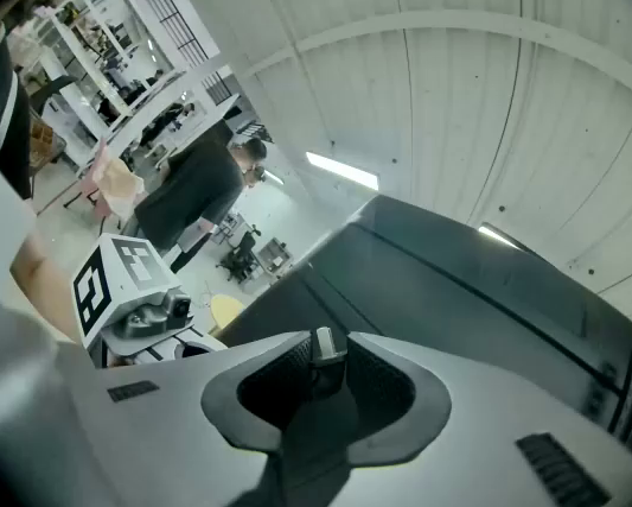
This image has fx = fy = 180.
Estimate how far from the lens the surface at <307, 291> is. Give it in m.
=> about 0.28 m
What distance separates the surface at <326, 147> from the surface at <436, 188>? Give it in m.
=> about 1.73 m
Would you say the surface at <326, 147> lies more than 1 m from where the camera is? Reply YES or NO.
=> YES
